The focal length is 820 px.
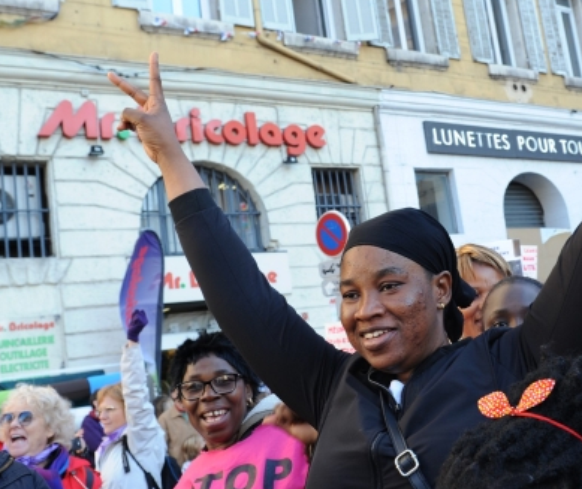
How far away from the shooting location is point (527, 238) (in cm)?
989

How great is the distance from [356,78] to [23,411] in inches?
362

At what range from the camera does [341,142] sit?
41.2 feet

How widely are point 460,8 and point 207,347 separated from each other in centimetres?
1267

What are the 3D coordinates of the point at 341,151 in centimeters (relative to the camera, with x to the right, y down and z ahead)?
(77, -141, 1252)

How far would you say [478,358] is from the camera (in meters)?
1.91

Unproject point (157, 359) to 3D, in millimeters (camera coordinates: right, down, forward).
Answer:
(-1384, 1197, 8576)

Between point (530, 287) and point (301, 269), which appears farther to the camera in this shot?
point (301, 269)

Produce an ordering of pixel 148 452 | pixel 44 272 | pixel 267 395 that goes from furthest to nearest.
1. pixel 44 272
2. pixel 148 452
3. pixel 267 395

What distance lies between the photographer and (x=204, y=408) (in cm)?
298

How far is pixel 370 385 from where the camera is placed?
2027mm

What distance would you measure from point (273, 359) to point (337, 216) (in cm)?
469

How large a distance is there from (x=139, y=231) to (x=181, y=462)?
5.64 m

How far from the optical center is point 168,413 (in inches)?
224

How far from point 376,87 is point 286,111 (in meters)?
1.79

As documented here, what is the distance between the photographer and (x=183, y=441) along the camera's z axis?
526 cm

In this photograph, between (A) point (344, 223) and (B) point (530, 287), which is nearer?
(B) point (530, 287)

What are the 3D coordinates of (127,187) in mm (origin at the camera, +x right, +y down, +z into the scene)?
(-2060, -719, 10417)

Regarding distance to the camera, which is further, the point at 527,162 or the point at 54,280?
the point at 527,162

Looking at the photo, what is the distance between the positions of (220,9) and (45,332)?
16.8ft

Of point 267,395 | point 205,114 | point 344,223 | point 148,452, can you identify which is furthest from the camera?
point 205,114

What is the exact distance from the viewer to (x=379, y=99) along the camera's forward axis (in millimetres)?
12991

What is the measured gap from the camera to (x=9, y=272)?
9272 millimetres
